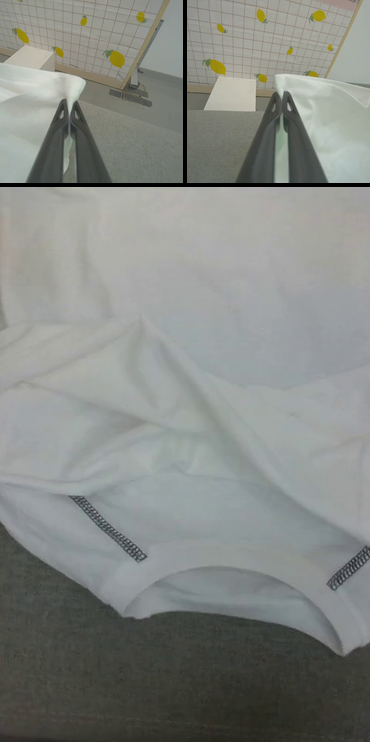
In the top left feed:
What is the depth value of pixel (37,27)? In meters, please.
0.67 meters
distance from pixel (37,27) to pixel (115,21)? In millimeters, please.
421 millimeters
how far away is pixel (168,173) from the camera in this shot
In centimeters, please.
22 centimeters
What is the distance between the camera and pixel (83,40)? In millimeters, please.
673 millimeters
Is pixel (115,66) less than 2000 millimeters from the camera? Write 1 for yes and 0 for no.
1
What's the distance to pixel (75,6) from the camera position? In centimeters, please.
56 centimeters
